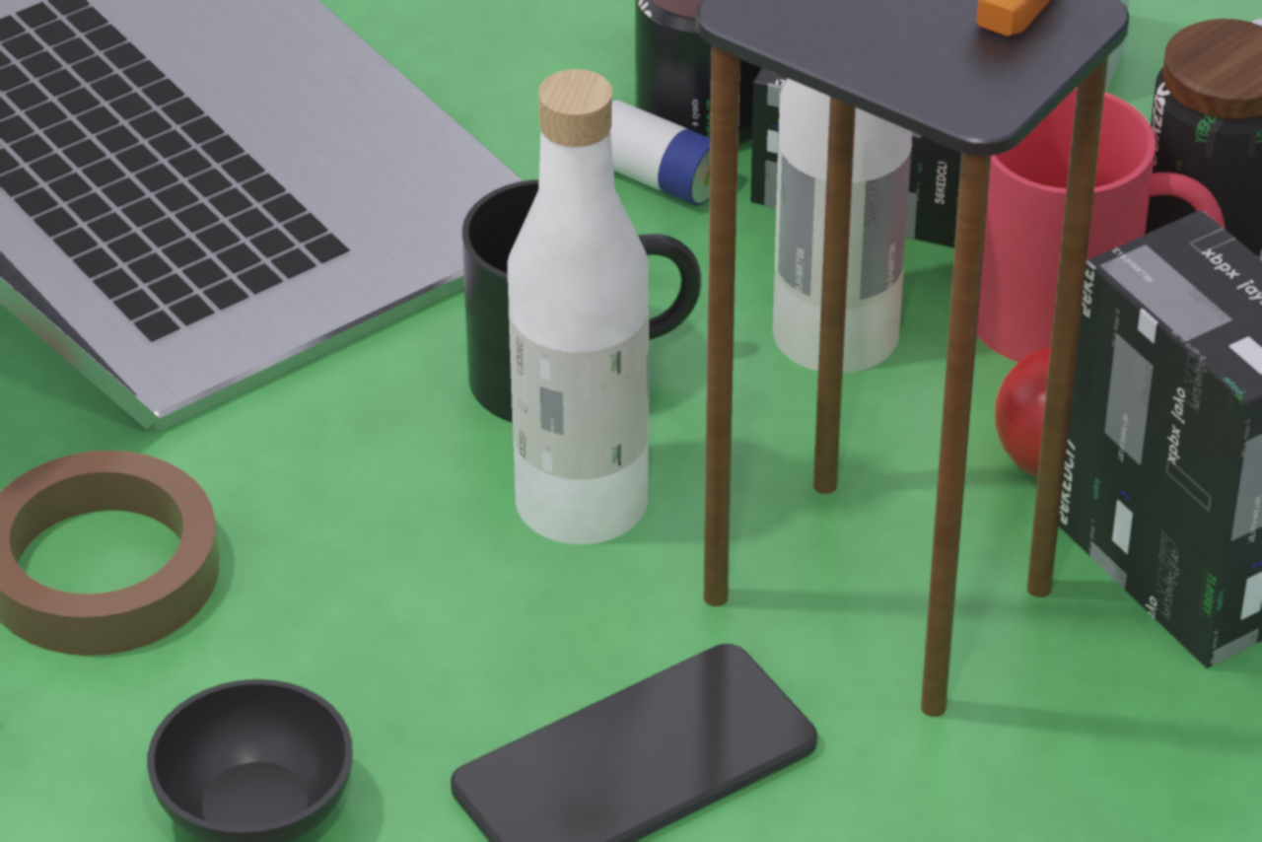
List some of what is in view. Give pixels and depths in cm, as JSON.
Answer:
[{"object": "phone", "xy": [639, 755], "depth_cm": 154.2}]

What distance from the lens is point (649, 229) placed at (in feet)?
5.926

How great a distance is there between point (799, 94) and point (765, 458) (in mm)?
170

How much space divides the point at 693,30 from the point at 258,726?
444 millimetres

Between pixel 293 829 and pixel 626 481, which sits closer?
pixel 293 829

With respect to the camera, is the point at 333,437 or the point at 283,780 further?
the point at 333,437

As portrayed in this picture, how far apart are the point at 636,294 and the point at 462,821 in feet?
0.767

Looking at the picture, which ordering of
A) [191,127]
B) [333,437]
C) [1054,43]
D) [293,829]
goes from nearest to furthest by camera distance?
1. [1054,43]
2. [293,829]
3. [333,437]
4. [191,127]

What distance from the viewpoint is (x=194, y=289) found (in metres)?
1.756

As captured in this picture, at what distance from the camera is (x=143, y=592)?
159.1cm

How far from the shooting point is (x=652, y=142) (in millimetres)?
1808

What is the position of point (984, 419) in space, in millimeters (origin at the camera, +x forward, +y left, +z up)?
(1705, -163, 1)

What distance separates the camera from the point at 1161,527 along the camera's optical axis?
5.170ft

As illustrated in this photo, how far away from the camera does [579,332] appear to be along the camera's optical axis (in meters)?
1.560

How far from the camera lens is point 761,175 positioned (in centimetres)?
180.6

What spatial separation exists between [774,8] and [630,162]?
16.09 inches

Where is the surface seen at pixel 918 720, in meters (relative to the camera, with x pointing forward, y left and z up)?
(1.568, -0.122, -0.127)

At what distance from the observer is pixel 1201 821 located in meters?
1.526
